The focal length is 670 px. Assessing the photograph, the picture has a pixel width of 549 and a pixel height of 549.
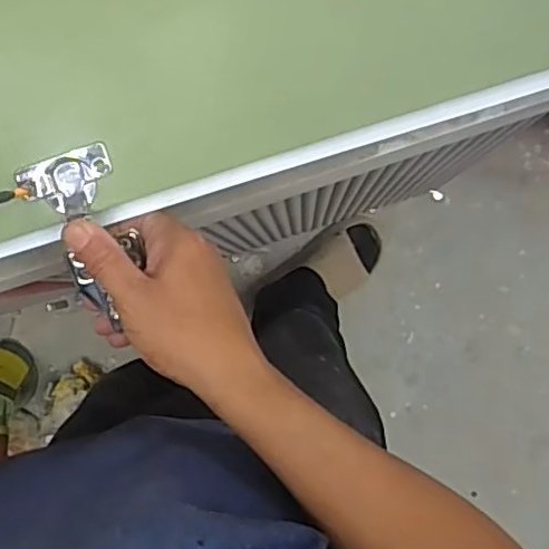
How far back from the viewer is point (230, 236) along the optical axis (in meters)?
1.286

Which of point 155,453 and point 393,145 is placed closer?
point 155,453

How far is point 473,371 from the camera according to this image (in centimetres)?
140.1

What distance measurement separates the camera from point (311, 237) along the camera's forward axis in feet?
4.304

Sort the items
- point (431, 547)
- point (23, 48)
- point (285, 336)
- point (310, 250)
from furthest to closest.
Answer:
point (310, 250) > point (285, 336) > point (23, 48) > point (431, 547)

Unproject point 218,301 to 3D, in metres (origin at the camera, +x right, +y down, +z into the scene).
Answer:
(-0.035, 0.015, 0.410)

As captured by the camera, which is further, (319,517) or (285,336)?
(285,336)

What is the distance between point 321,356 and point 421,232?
2.076 feet

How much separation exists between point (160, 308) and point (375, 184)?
3.071 ft

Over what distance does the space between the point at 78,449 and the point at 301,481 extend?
0.466ft

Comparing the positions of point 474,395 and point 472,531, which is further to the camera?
point 474,395

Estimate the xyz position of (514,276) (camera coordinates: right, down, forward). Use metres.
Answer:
(0.454, -0.005, 1.354)

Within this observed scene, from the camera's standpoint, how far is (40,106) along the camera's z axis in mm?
439

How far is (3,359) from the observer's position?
1289 millimetres

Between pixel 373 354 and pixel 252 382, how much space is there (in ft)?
3.324

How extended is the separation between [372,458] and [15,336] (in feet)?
3.616

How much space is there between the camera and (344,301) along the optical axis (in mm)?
1301

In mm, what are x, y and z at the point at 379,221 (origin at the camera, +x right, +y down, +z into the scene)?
(198, -108, 1317)

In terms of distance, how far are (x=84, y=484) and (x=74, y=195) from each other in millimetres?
173

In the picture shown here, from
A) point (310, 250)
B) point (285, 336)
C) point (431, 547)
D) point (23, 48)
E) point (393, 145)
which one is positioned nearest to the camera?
point (431, 547)

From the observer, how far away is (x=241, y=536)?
355 mm

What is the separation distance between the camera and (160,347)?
396 mm

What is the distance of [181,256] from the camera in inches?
16.10
